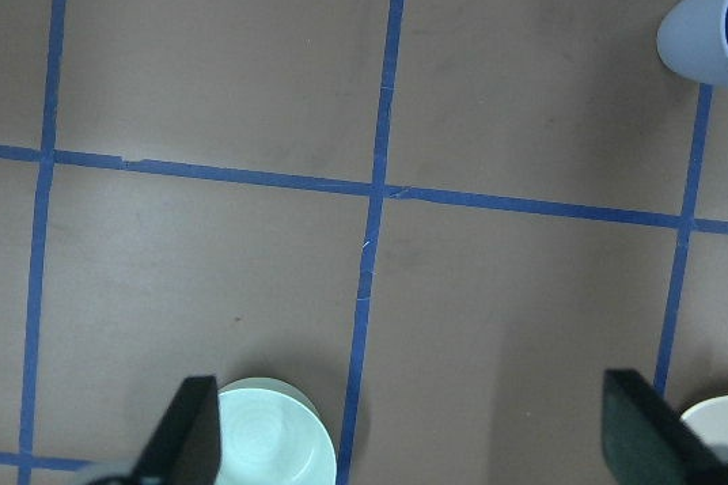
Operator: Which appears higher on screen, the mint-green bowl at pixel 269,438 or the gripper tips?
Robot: the gripper tips
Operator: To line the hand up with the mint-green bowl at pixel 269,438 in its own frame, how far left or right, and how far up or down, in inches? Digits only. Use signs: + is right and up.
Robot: [-3.3, -7.6]
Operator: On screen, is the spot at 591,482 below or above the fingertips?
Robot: below
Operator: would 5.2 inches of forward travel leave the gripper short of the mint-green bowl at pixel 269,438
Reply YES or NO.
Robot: YES
